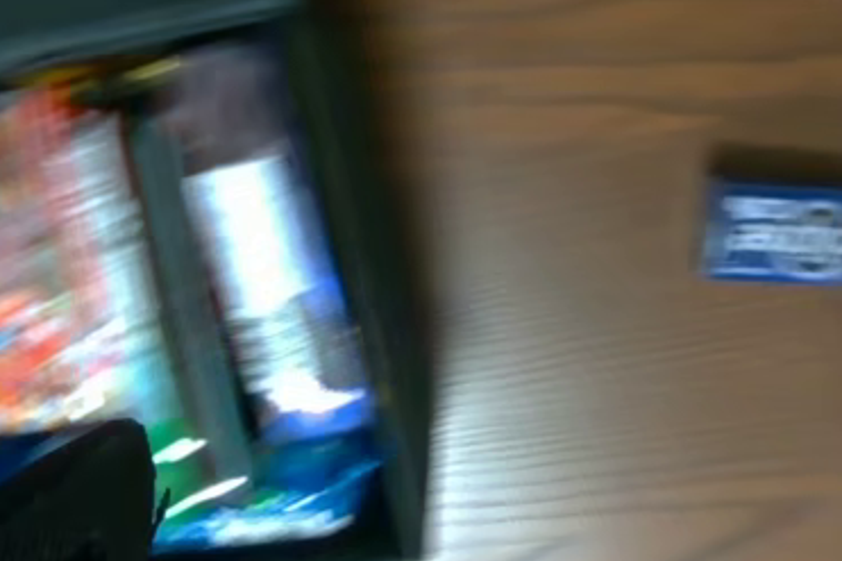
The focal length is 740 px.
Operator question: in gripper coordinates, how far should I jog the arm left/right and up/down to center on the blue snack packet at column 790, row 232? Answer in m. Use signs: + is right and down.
0.109, 0.054

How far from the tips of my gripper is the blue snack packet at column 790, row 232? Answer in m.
0.216

